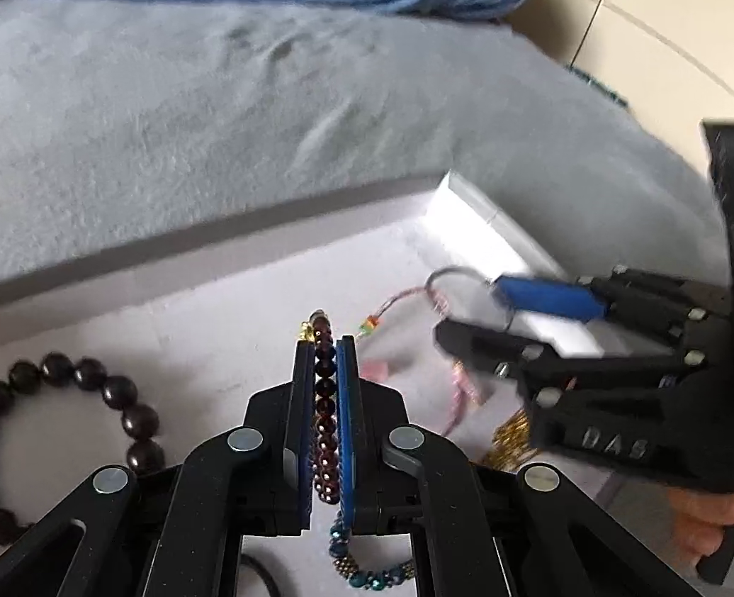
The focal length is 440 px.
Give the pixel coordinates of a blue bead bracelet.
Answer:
[370, 559]

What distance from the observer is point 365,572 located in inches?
5.45

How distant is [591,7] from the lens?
1085 millimetres

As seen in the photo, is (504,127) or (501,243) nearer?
(501,243)

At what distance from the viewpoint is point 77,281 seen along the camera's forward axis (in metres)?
0.150

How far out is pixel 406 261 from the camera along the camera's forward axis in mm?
247

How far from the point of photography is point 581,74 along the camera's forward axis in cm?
113.5

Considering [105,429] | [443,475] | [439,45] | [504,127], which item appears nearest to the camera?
[443,475]

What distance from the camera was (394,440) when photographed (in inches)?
3.23

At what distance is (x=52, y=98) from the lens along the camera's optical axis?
10.22 inches

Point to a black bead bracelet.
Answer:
(59, 432)

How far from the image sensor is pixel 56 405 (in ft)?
0.455

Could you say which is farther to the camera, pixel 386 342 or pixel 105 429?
pixel 386 342

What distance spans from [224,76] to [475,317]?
0.297m

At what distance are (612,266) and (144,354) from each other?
0.337m

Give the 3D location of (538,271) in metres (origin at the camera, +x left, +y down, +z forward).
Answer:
(-0.097, -0.013, 0.235)

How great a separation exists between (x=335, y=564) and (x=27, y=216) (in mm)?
237

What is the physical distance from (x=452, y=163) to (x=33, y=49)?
451 millimetres

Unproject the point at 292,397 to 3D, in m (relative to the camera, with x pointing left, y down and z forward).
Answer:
(0.016, 0.022, 0.095)
